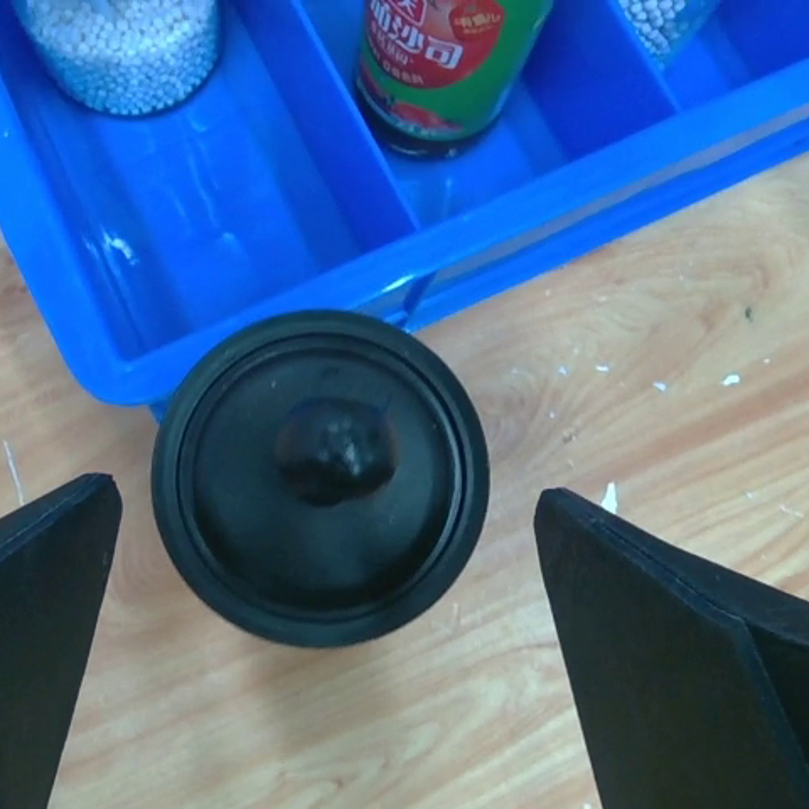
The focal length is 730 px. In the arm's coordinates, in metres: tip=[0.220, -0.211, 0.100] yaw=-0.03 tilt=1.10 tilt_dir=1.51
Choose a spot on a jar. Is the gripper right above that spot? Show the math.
Jar: pixel (128, 51)
Spot straight below the gripper: (324, 502)
Offset right in the picture ≈ -0.060 m
Offset up in the picture ≈ 0.142 m
Picture right, in the arm's axes = (cos(yaw), sin(yaw)) = (cos(-0.03), sin(-0.03)) = (1.000, -0.030)
Picture up, in the arm's axes = (-sin(yaw), cos(yaw)) = (0.030, 1.000)
Move = offset right · picture right + offset up · picture up = -0.060 · (1.000, -0.030) + 0.142 · (0.030, 1.000) = (-0.056, 0.144) m
New position = tip + move = (0.220, -0.211) + (-0.056, 0.144) = (0.164, -0.067) m
Length of the move = √((-0.056)² + 0.144²) = 0.155 m
Lined up (within 0.02 m)? 0.155 ≥ 0.02, so no
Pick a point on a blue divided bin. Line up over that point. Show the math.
Blue divided bin: pixel (218, 214)
Spot straight below the gripper: (324, 502)
Offset right in the picture ≈ -0.034 m
Offset up in the picture ≈ 0.105 m
Picture right, in the arm's axes = (cos(yaw), sin(yaw)) = (cos(-0.03), sin(-0.03)) = (1.000, -0.030)
Picture up, in the arm's axes = (-sin(yaw), cos(yaw)) = (0.030, 1.000)
Move = offset right · picture right + offset up · picture up = -0.034 · (1.000, -0.030) + 0.105 · (0.030, 1.000) = (-0.031, 0.106) m
New position = tip + move = (0.220, -0.211) + (-0.031, 0.106) = (0.189, -0.105) m
Length of the move = √((-0.031)² + 0.106²) = 0.110 m
Already lined up (within 0.02 m)? 0.110 ≥ 0.02, so no
